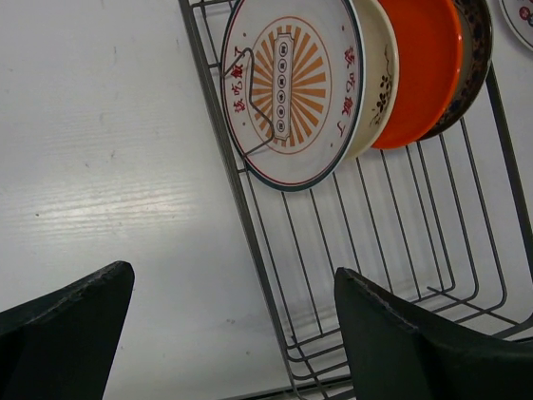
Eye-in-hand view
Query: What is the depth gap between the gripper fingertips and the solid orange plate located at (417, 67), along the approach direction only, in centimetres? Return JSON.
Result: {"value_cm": 23.2}
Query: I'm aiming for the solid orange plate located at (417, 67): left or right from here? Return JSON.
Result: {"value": "right"}
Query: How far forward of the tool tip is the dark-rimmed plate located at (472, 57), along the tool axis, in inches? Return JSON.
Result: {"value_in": 8.6}
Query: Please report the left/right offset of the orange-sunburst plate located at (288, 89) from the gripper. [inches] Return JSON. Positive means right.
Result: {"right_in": 1.6}
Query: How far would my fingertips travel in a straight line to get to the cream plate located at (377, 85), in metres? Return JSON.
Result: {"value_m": 0.220}
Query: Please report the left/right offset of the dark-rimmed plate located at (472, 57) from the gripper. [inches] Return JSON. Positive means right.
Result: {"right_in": 7.4}
